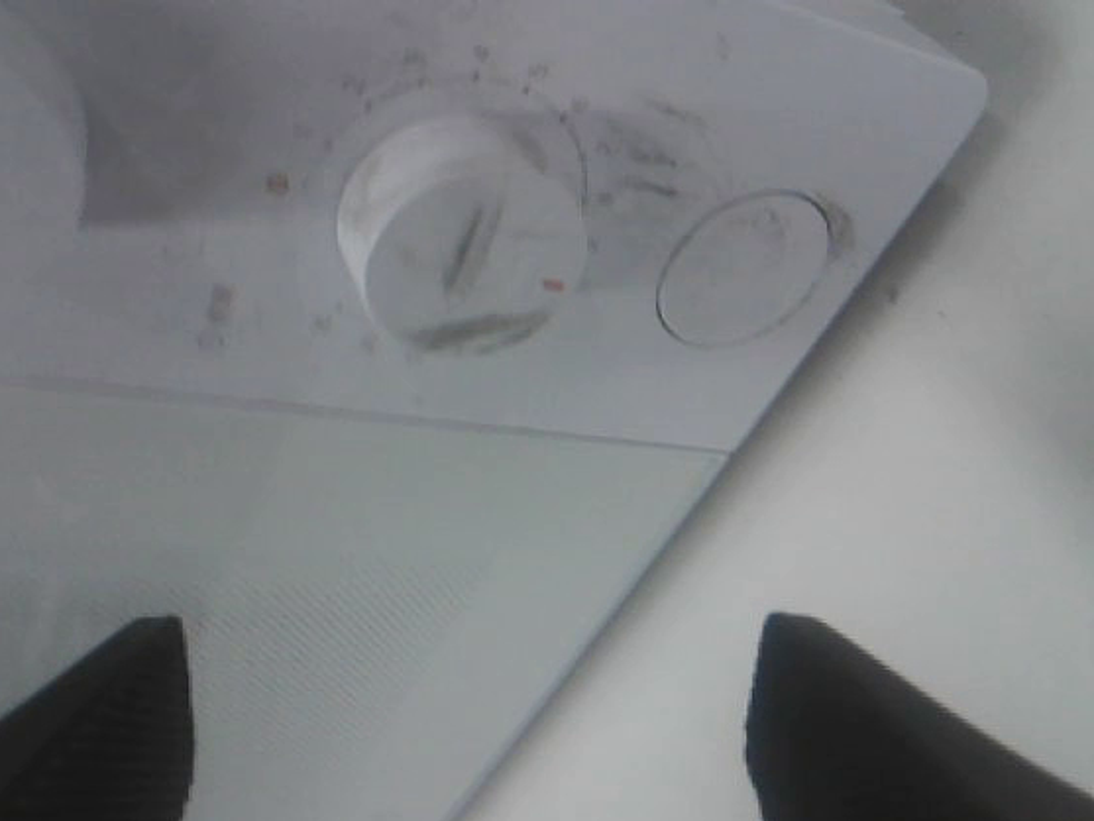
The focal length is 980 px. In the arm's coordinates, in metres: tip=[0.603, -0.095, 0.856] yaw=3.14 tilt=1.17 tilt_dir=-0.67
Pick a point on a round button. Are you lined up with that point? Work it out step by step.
Round button: pixel (741, 268)
Spot straight below the gripper: (1035, 687)
Error right in the picture ≈ -0.016 m
Error up in the picture ≈ 0.076 m
Picture right, in the arm's axes = (cos(yaw), sin(yaw)) = (cos(3.14), sin(3.14)) = (-1.000, 0.002)
Picture up, in the arm's axes = (-sin(yaw), cos(yaw)) = (-0.002, -1.000)
Move = error right × picture right + error up × picture up = -0.016 × (-1.000, 0.002) + 0.076 × (-0.002, -1.000) = (0.016, -0.076) m
New position = tip + move = (0.603, -0.095) + (0.016, -0.076) = (0.619, -0.171) m
Distance to move = √(0.016² + (-0.076)²) = 0.078 m
Lined up (within 0.02 m)? 0.078 ≥ 0.02, so no
